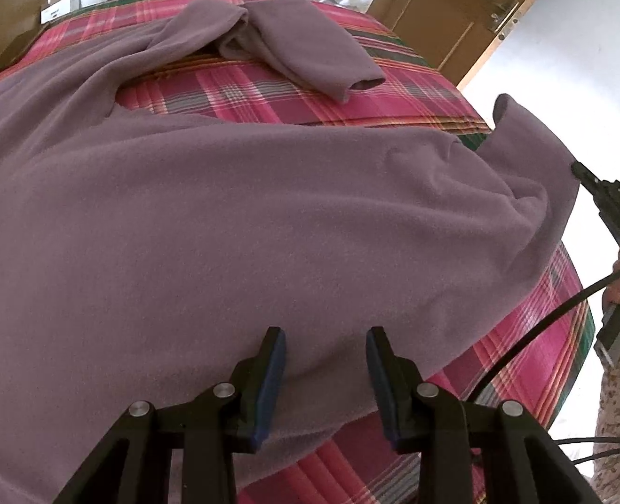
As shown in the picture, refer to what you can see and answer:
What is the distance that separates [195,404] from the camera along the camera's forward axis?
0.071 metres

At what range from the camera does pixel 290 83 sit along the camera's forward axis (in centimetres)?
22.8

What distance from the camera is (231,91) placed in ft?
0.659

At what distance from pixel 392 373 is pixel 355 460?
6.5 cm

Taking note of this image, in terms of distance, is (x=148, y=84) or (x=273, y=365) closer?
(x=273, y=365)

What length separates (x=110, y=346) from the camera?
9.8 cm

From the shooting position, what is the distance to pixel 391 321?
0.144 metres

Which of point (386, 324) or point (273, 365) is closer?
point (273, 365)

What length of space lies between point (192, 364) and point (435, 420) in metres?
0.094

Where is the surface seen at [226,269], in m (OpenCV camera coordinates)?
(-0.039, 0.008, 0.130)

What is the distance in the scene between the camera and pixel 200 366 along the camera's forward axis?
4.23 inches

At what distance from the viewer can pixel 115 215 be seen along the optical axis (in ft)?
0.401

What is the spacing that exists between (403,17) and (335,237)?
1.601 meters

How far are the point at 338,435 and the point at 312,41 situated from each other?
285mm

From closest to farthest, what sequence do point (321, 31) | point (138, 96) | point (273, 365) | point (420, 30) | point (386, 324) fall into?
point (273, 365), point (386, 324), point (138, 96), point (321, 31), point (420, 30)

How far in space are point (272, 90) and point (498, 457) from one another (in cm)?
26.6

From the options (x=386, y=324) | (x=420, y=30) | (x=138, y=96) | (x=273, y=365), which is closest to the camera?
(x=273, y=365)

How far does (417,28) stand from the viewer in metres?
1.007

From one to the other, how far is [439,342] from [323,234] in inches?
3.53

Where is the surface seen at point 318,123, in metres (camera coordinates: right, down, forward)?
(0.006, -0.102, 0.211)

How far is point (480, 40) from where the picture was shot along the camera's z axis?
70.7 centimetres

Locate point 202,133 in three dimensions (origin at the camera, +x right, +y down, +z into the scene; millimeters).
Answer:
(-62, -68, 147)

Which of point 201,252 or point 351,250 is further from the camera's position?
point 351,250
